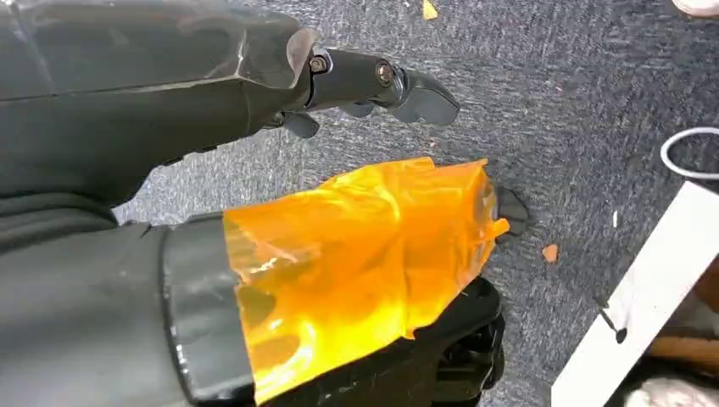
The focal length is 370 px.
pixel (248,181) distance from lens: 37.6 in
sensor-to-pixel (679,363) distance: 19.5 in
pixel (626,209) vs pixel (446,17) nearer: pixel (626,209)
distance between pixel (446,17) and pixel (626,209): 16.7 in
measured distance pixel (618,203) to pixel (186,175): 41.1 in
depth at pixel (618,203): 21.7 in
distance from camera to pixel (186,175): 42.3 in
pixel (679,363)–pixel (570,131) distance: 14.0 in
